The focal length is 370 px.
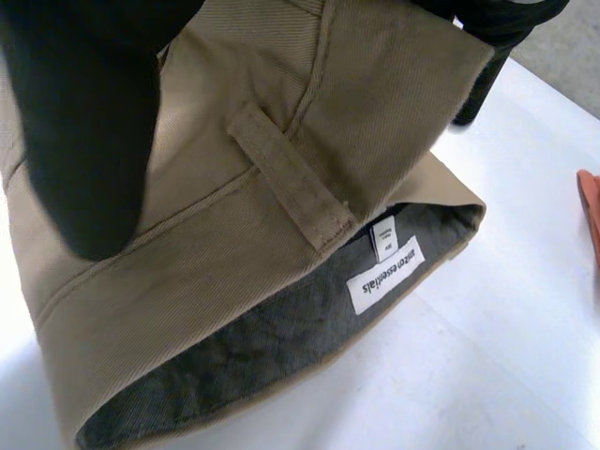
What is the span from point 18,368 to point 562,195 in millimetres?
427

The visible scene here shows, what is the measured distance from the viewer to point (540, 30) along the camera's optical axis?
545 millimetres

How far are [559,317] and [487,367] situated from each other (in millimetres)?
86

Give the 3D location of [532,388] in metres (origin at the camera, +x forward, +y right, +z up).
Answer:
(0.205, 0.132, -0.094)

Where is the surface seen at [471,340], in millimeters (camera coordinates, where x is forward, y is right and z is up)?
(210, 100, -68)

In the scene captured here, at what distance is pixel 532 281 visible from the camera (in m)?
0.26

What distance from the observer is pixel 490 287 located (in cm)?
24.1

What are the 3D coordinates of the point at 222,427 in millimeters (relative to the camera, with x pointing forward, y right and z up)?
(142, -29, -80)

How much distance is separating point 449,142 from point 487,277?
139mm

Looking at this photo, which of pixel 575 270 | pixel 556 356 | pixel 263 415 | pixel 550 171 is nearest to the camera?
pixel 263 415

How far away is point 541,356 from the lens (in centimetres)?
22.2

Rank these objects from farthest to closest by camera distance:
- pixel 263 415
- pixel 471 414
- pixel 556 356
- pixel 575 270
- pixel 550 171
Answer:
pixel 550 171, pixel 575 270, pixel 556 356, pixel 471 414, pixel 263 415

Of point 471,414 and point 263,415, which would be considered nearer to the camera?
point 263,415

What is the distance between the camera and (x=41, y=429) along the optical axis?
135 mm

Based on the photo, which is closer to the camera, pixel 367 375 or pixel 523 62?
pixel 367 375

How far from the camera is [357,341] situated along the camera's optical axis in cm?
17.9

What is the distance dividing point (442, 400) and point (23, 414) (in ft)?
0.59

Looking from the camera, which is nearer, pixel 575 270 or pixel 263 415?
pixel 263 415

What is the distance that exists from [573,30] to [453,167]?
1.348 feet

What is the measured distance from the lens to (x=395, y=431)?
0.17 meters

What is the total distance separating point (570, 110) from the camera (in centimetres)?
52.9

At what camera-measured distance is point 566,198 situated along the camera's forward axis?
0.35 meters

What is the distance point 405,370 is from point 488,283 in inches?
3.91
